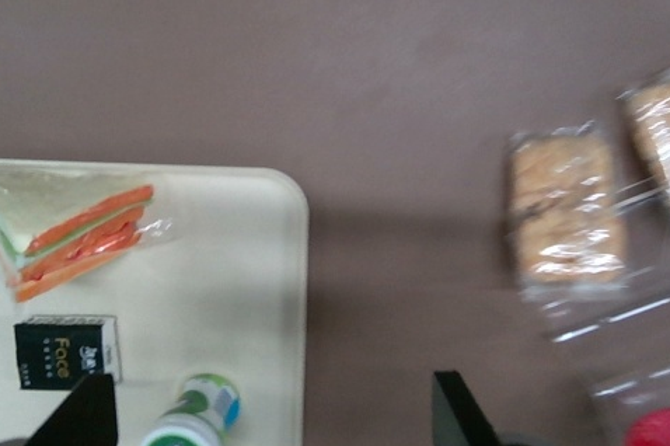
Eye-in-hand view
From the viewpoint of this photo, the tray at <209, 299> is 430 mm away.
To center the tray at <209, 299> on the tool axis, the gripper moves 74 mm left and 67 mm down.
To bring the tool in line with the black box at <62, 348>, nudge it left.
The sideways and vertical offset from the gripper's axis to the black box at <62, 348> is 184 mm left and 100 mm down.
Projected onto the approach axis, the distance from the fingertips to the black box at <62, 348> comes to 246 mm.
